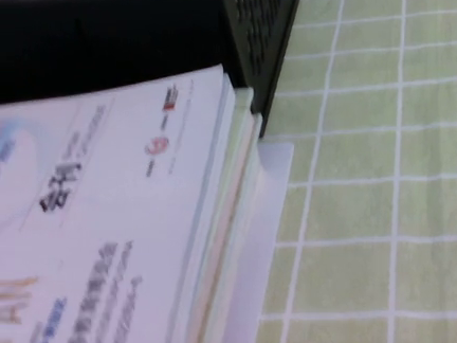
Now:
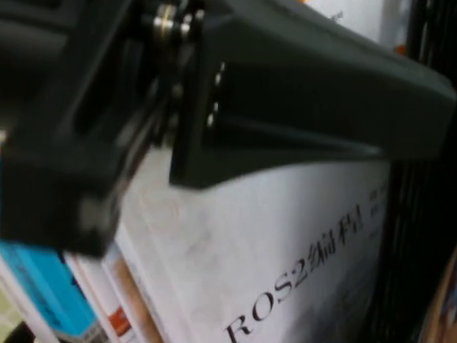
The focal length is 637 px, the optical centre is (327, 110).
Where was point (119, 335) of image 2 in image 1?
out of view
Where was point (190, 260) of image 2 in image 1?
out of view
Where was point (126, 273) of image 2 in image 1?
out of view
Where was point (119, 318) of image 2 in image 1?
out of view
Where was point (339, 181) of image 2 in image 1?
out of view
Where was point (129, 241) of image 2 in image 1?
out of view
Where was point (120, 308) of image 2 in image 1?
out of view
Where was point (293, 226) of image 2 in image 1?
out of view
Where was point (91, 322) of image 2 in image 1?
out of view
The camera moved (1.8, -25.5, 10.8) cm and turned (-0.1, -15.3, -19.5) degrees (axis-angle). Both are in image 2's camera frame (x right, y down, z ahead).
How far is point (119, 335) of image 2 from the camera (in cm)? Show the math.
Same point in image 1: out of view, so can't triangulate
Depth ≈ 31.4 cm
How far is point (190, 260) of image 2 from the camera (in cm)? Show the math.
Same point in image 1: out of view, so can't triangulate
Depth ≈ 26.3 cm
